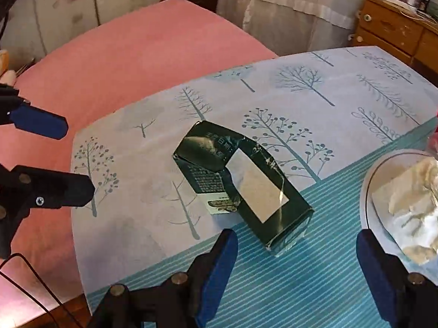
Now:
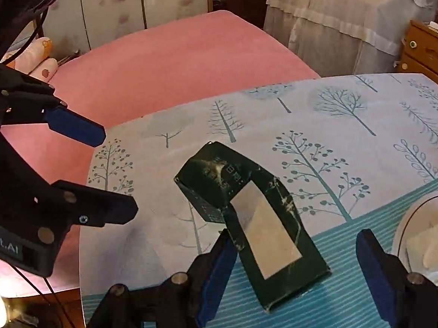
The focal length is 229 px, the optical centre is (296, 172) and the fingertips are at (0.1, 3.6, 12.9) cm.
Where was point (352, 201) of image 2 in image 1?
[319, 164]
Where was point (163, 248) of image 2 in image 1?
[157, 230]
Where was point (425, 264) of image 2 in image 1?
[391, 211]
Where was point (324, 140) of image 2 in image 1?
[288, 114]
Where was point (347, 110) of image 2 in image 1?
[307, 85]
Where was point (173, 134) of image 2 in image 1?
[148, 124]
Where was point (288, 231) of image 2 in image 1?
[274, 183]
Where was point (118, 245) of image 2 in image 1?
[114, 237]
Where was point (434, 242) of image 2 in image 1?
[396, 192]
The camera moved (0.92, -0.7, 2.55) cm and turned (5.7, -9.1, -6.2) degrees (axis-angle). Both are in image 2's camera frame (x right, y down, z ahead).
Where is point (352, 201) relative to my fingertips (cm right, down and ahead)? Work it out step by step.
Match in image 1: (319, 164)
Lens distortion: small
With the camera's turn undone = (319, 164) rotated by (-5.7, 9.1, 6.2) degrees = (356, 192)
Parallax in y = 192 − 201 = -9 px, too small to triangulate
Depth by eye ≈ 20.7 cm
Right of the camera = (x − centre x) × depth ÷ focal length = (352 − 296) × 20.7 ÷ 229 = 5.1 cm
Down from the camera = (y − centre y) × depth ÷ focal length = (201 − 172) × 20.7 ÷ 229 = 2.6 cm
From the fingertips = (right, down, depth) − fingertips = (5.1, 2.6, 20.7) − (0.1, 3.6, 12.9) = (5.0, -1.0, 7.8) cm
Is that point where the fingertips would close? no
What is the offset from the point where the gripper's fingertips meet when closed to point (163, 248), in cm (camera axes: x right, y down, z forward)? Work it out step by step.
Match in image 1: (157, 230)
Lens distortion: large, but it has little effect on this depth
With the camera's turn undone = (157, 230) rotated by (-5.7, 9.1, 6.2) degrees = (194, 236)
Parallax in x = 194 − 163 = 31 px
Pixels from centre = 194 − 296 = -102 px
Depth = (focal length × move right − pixels from centre × move ahead) ÷ parallax = (229 × 0.92 − (-102) × 2.55) ÷ 31 = (210.68 − (-260.1)) ÷ 31 = 470.78 ÷ 31 = 15.2 cm
Right of the camera ≈ -10.6 cm
Down from the camera ≈ 6.0 cm
From the fingertips = (right, down, depth) − fingertips = (-10.6, 6.0, 15.2) − (0.1, 3.6, 12.9) = (-10.7, 2.4, 2.3) cm
Is that point where the fingertips would close? no
